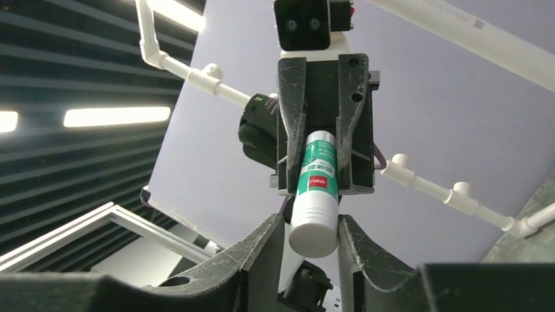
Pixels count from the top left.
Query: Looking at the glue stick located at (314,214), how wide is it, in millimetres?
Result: 18 millimetres.
